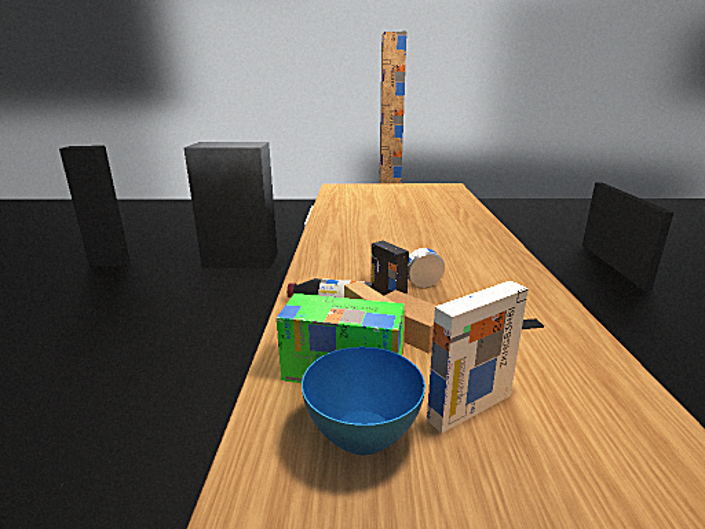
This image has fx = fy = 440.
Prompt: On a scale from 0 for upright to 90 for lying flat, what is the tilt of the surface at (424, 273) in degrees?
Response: 0

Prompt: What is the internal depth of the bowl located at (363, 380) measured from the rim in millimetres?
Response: 79

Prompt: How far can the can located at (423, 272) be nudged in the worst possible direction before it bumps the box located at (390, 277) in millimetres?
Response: 40

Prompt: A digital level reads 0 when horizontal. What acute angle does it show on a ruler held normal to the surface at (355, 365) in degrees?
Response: 17

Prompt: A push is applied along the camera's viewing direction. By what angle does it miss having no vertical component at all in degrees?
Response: 23

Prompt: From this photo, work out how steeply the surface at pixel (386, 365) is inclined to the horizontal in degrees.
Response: 75

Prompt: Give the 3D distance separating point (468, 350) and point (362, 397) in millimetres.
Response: 165

